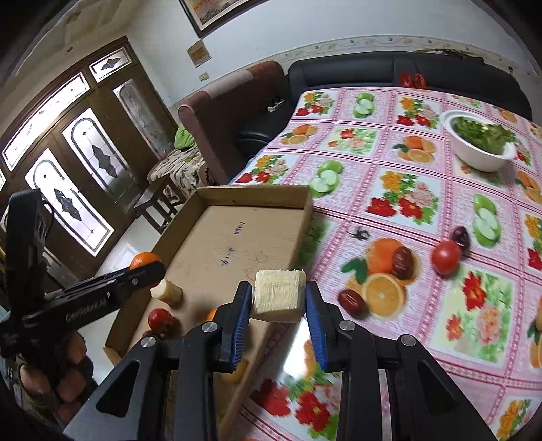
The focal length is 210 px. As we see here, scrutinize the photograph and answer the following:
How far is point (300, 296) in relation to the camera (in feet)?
0.357

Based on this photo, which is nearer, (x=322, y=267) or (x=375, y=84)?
(x=322, y=267)

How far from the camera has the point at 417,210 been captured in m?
0.212

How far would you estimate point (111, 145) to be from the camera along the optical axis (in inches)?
77.06

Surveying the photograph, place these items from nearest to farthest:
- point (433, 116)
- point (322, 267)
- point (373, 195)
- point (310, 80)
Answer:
point (322, 267), point (373, 195), point (433, 116), point (310, 80)

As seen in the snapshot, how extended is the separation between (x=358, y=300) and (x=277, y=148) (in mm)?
343

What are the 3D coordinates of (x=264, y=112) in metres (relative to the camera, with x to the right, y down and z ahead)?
(-0.089, -0.913, 1.381)

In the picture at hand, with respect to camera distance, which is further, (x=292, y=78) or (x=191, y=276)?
(x=292, y=78)

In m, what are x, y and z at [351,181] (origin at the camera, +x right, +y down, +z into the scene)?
(0.108, -0.075, 0.281)

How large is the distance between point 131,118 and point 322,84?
2600 millimetres

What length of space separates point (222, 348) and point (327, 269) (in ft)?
0.533

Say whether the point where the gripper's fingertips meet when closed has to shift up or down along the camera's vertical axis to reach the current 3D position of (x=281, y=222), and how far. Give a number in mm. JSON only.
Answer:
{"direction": "up", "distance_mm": 51}

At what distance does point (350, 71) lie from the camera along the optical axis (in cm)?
99.8

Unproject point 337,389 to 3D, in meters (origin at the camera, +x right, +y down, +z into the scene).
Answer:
(0.051, 0.130, 0.133)

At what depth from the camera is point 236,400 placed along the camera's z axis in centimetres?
12.1

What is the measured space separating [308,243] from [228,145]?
4.135 feet

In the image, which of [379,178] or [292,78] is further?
[292,78]

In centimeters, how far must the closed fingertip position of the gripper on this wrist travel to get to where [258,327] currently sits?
8.4

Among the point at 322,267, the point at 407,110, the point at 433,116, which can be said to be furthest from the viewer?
the point at 407,110

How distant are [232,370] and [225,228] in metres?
0.248

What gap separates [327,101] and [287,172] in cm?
24.2

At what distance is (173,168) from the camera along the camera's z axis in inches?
71.67

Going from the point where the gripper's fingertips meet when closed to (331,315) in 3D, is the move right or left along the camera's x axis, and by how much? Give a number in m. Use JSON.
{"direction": "right", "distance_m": 0.023}

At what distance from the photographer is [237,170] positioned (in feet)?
4.682

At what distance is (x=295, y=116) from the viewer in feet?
1.487

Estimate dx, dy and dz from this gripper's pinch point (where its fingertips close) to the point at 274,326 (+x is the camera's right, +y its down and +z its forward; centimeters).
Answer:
(-0.3, 5.4, 6.2)

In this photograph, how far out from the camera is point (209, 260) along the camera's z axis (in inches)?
10.53
